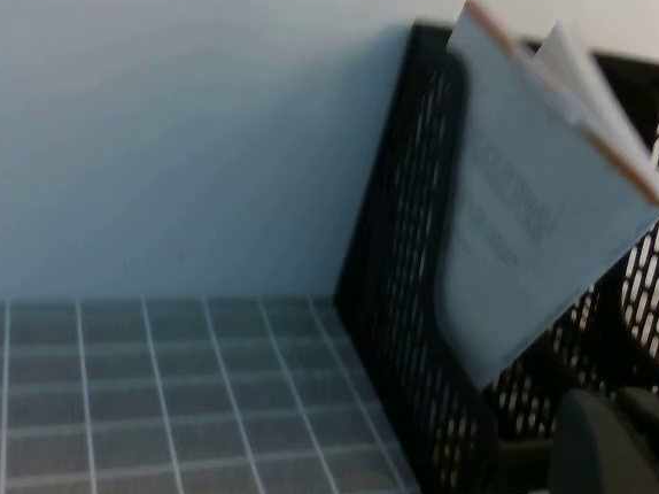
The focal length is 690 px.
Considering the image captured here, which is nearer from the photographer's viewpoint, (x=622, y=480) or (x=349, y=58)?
(x=622, y=480)

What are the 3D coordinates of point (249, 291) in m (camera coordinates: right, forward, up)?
(-0.072, 0.628, -0.040)

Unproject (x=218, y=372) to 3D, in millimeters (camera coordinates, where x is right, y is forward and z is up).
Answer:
(-85, 534, -97)

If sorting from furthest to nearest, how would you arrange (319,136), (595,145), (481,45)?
(319,136) → (481,45) → (595,145)

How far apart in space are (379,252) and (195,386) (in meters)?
0.182

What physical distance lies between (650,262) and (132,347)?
457 millimetres

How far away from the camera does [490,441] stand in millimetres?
412

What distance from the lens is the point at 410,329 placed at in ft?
1.692

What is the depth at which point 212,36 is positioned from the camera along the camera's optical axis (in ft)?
1.574

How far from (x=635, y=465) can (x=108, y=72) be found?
450mm

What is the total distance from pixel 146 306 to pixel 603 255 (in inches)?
14.53

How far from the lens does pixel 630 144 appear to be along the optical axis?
1.274ft

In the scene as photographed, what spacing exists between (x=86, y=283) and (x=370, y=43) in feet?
0.957

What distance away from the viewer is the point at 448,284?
49.8 centimetres

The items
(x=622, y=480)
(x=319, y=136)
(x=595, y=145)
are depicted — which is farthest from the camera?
(x=319, y=136)

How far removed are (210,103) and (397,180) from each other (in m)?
0.154

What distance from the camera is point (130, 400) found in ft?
1.601

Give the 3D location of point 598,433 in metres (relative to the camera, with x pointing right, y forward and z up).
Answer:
(0.036, 0.093, -0.025)

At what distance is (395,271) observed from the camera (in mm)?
544

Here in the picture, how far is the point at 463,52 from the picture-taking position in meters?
0.477

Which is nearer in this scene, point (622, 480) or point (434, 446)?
point (622, 480)

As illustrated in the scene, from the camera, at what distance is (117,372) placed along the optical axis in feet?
1.670

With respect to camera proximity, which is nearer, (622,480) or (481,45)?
(622,480)
